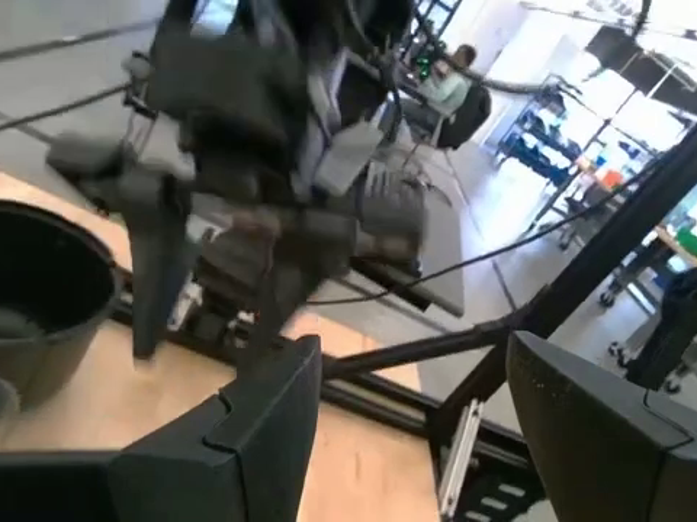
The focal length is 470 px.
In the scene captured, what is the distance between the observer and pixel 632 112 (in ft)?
14.39

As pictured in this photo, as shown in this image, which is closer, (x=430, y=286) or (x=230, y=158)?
(x=230, y=158)

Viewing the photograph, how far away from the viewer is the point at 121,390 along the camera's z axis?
507mm

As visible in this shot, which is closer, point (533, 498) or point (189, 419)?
point (189, 419)

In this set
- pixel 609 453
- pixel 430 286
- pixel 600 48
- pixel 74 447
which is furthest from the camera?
pixel 600 48

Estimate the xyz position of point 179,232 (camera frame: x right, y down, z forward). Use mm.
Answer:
(-80, -13, 228)

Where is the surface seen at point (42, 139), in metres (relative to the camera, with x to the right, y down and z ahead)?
(-1.392, -0.553, 2.194)

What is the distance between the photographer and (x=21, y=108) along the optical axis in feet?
7.52

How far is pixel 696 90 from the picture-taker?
13.495 feet

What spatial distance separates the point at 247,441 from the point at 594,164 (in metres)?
5.24

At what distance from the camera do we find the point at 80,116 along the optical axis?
250.4 cm

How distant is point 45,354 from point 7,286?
0.16 meters

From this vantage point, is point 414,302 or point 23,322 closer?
point 23,322

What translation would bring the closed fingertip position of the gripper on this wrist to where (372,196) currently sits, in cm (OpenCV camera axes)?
(-0.4, -5.0, 10.5)

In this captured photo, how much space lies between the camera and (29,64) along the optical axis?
2.63 m

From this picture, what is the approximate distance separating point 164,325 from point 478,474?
2.143 ft

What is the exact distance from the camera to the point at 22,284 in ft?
1.58

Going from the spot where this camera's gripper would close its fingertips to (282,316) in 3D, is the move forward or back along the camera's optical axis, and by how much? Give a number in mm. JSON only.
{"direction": "forward", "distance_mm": 104}

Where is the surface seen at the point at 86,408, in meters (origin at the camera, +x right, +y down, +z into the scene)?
(-0.261, 0.147, 0.475)

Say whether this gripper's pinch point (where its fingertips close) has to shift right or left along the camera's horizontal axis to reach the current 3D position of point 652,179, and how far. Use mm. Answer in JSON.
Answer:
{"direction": "right", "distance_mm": 313}

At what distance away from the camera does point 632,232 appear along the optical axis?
20.09 inches

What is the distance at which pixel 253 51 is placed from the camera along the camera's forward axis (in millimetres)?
172

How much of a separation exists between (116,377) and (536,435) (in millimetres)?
525

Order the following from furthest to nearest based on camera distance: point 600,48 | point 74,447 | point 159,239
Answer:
point 600,48 → point 74,447 → point 159,239

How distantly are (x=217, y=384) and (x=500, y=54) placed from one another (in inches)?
201.65

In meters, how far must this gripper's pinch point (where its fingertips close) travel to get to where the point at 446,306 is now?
0.83

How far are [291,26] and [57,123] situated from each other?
103.29 inches
